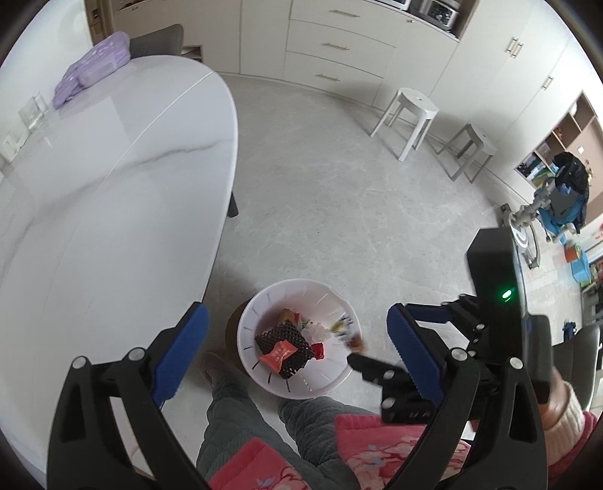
the point at (x=360, y=241) depth from viewpoint: 113.0 cm
range to the bench at (x=113, y=170): 27.3 cm
depth to the point at (x=184, y=246): 24.5 cm
